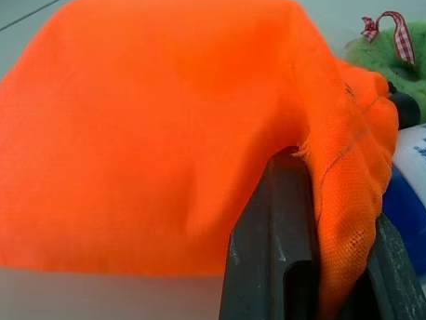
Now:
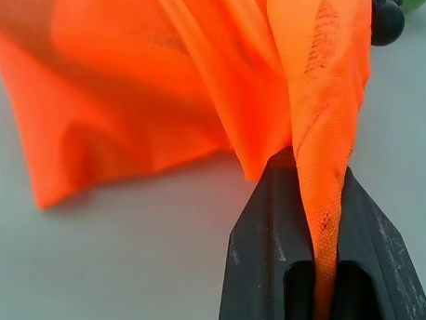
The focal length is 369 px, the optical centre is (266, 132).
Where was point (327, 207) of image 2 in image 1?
moved
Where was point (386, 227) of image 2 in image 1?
on the gripper
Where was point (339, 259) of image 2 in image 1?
on the gripper
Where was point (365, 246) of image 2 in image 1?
on the gripper
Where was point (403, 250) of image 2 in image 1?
on the gripper
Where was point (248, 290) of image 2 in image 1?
on the gripper
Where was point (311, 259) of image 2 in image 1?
on the gripper
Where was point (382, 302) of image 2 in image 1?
on the gripper
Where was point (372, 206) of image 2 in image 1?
on the gripper
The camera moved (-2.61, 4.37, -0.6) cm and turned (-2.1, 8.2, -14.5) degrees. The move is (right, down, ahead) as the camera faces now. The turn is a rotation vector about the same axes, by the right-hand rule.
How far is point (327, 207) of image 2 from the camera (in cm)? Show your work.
Same point in image 1: it moved, so can't triangulate
Depth by eye: about 6.5 cm
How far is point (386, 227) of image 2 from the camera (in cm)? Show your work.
Same point in image 1: it moves with the camera, so can't triangulate
Depth by eye: about 6.5 cm
